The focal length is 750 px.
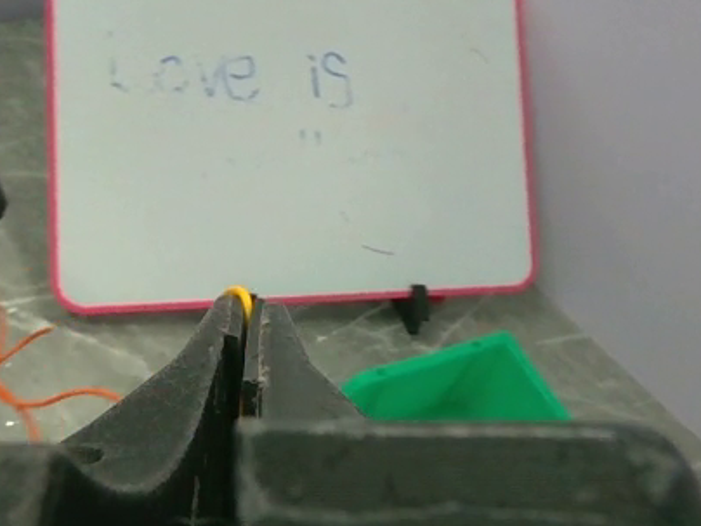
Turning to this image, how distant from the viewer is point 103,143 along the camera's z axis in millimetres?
560

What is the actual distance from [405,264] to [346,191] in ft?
0.266

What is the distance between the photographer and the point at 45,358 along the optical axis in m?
0.533

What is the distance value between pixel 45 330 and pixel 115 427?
509 millimetres

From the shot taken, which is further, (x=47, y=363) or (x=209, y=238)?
(x=209, y=238)

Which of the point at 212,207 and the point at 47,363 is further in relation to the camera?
the point at 212,207

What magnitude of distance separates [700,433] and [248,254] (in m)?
0.436

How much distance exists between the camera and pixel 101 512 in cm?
4.1

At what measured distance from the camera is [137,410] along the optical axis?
0.089m

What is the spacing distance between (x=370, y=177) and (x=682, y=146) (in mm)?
258

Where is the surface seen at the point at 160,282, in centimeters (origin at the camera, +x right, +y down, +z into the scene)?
(-14.8, 1.4, 57.4)

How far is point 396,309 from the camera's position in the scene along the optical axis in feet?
2.251

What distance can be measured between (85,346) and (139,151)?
154 mm

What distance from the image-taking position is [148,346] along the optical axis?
22.50 inches

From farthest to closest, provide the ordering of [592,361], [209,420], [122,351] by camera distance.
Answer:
[592,361] → [122,351] → [209,420]

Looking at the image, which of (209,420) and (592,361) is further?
(592,361)

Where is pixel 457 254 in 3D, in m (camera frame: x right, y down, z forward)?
(0.091, -0.008, 0.670)

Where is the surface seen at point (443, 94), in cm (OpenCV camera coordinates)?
(8.0, -14.9, 66.8)

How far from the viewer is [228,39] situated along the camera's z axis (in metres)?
0.597

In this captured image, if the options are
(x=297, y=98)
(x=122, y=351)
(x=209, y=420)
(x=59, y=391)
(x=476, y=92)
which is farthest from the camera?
(x=476, y=92)

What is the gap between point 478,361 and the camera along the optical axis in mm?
586

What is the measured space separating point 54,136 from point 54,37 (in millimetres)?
76

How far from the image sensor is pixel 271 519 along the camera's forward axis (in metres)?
0.032
